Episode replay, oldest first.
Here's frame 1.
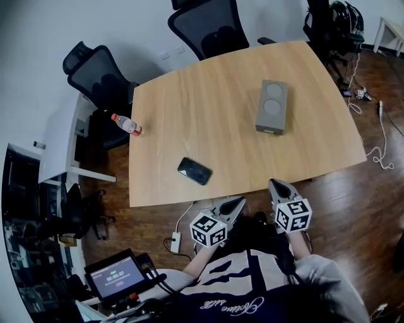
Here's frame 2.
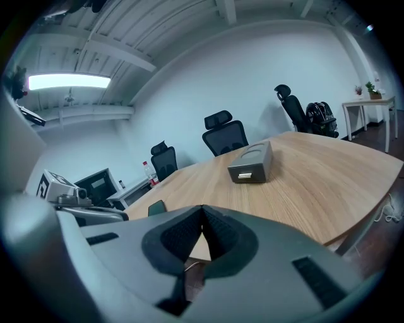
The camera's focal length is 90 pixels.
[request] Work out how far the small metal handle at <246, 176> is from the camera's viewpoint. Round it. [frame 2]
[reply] 1 foot.
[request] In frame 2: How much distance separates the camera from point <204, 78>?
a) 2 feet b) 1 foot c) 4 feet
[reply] c)
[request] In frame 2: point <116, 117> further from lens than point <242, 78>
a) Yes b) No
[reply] a)
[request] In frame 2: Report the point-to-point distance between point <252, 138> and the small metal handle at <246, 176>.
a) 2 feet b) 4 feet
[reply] b)
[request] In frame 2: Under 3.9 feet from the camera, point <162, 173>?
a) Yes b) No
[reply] b)
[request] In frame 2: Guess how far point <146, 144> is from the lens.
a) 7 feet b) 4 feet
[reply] a)
